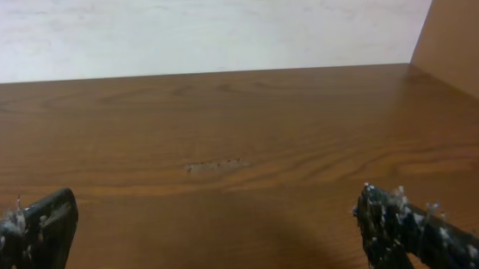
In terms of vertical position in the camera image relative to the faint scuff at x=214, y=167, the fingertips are further down.
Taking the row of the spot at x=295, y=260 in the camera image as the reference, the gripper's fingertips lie above it.
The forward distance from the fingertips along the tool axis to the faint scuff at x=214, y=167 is 8.8 inches.
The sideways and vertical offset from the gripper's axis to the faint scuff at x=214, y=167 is 0.1 inches right and 5.3 inches down.
